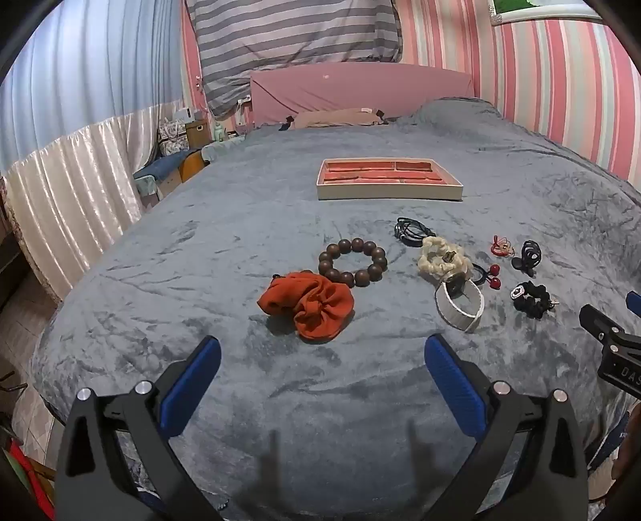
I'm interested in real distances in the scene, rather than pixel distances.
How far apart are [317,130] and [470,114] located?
3.596 ft

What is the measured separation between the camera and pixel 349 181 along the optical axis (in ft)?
1.967

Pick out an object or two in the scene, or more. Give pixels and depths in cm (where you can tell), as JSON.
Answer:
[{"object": "white-strapped watch", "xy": [461, 299], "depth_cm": 27.2}, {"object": "cream jewelry tray", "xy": [389, 193], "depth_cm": 50.3}, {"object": "orange scrunchie", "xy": [311, 307], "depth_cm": 22.9}, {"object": "black scrunchie", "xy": [533, 299]}, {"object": "pink headboard", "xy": [361, 90], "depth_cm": 166.1}, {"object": "cream scrunchie", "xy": [441, 257], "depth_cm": 32.0}]

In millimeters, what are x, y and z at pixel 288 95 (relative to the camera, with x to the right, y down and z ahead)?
(-283, -1414, 1718)

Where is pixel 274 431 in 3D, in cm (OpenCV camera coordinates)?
(-4.0, 14.1, 17.0)

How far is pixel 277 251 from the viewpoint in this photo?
38.1 cm

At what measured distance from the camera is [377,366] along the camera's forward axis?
8.28 inches

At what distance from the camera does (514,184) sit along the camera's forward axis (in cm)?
54.4

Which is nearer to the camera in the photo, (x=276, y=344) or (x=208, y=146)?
(x=276, y=344)

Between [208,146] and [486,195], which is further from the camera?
[208,146]

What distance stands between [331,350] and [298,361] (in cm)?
3.4

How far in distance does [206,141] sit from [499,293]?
249.0 centimetres

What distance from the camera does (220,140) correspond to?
74.15 inches

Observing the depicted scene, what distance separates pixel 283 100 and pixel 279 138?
0.847 m

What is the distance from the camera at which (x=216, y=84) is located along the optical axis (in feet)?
5.375

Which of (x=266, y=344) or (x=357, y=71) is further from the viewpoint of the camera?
(x=357, y=71)

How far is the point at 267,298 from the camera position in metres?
0.230

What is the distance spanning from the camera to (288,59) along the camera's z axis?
1.551m
